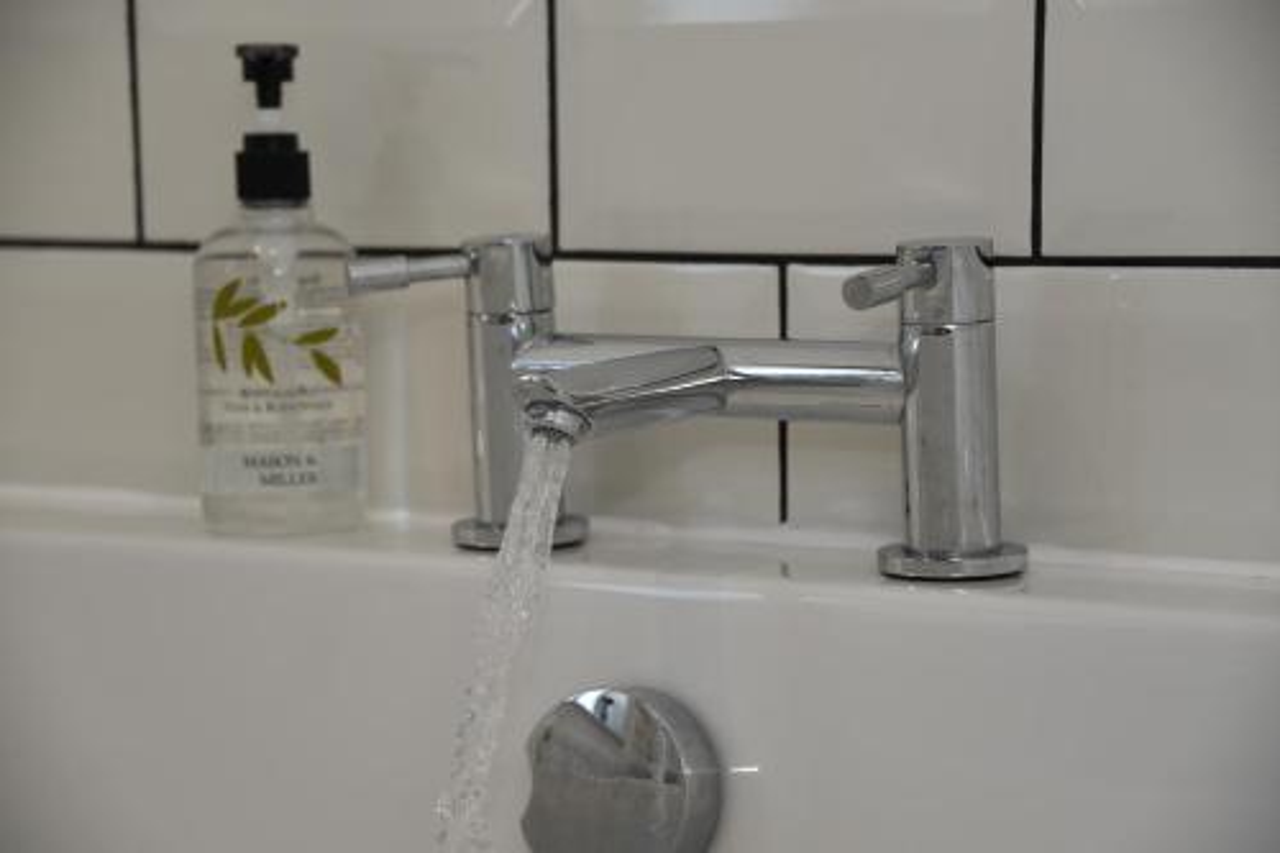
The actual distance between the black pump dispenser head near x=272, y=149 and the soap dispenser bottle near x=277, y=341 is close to 0.076 meters.
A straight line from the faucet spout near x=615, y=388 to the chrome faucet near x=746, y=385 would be 0.055 meters long.
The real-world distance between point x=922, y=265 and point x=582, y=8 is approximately 0.194 meters.
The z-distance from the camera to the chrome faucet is 1.118 meters.
